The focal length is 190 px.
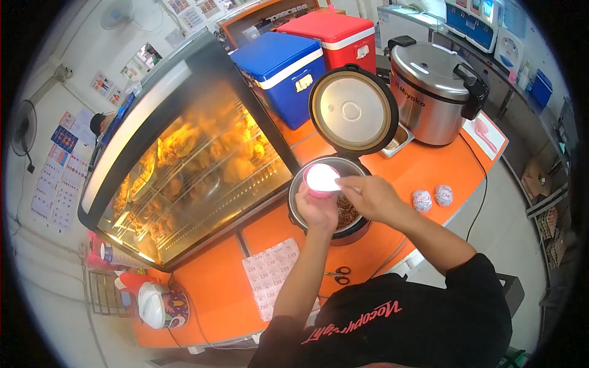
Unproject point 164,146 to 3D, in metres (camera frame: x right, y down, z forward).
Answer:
(-0.455, -0.150, 0.531)

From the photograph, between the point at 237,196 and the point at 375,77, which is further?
the point at 237,196

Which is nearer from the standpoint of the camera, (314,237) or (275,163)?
(314,237)

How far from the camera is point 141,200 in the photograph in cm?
53.4

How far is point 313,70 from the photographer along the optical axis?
0.678 metres

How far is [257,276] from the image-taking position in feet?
2.317

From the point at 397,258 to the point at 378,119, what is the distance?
1.552 ft

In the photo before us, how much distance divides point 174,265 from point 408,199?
3.825 ft

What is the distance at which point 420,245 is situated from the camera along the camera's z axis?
11.43 inches

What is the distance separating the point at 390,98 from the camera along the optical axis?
1.267ft

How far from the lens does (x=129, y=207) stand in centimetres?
55.1

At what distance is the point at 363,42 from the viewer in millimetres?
640

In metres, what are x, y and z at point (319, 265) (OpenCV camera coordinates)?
(0.055, 0.170, 0.394)

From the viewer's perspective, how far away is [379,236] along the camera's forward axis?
62.9cm

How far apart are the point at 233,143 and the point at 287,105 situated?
1.080 feet

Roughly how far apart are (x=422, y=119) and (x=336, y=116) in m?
0.400

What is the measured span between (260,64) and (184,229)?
2.645 feet

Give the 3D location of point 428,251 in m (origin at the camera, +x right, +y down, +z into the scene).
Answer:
(0.258, 0.120, 0.281)

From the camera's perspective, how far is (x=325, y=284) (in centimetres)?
61.4

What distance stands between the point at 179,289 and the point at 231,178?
0.682 m
